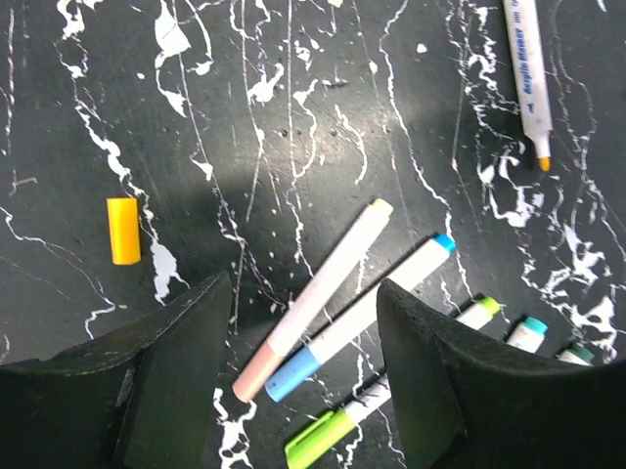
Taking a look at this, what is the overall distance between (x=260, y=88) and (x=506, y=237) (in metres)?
0.152

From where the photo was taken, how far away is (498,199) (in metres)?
0.206

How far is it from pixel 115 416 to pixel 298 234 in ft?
0.454

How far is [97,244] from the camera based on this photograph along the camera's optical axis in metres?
0.182

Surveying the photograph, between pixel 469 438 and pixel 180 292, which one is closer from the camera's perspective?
pixel 469 438

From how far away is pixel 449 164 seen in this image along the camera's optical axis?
200 millimetres

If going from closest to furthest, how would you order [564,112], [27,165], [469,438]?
[469,438], [27,165], [564,112]

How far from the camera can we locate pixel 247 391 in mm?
193

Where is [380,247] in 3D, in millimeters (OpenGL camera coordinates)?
(39, -6, -201)

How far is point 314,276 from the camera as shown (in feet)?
0.646

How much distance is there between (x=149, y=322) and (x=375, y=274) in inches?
5.14

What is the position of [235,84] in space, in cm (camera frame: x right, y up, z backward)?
(-3.4, 7.3, -18.2)

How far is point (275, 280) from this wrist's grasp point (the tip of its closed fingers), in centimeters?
4.9

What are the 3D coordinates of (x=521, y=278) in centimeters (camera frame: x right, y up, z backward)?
(12.1, -2.4, -21.4)

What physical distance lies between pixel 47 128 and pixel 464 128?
0.664 feet

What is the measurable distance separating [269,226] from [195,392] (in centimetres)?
10.1

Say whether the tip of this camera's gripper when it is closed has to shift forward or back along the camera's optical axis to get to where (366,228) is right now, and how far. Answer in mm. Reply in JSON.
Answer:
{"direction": "forward", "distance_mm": 41}

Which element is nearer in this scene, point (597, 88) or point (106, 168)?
point (106, 168)

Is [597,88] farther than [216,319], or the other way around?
[597,88]

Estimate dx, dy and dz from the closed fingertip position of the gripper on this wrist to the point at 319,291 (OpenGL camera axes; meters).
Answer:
(0.008, -0.008, -0.043)

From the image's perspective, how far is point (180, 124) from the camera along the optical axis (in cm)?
18.1

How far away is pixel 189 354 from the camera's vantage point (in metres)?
0.099

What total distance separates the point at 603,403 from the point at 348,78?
0.177 meters

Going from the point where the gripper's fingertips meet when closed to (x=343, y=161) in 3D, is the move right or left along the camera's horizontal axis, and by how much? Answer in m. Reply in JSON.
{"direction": "right", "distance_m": 0.021}

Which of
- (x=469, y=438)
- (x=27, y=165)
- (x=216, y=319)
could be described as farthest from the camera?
(x=27, y=165)

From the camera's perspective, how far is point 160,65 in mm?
176

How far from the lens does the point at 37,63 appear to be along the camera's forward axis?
0.557ft
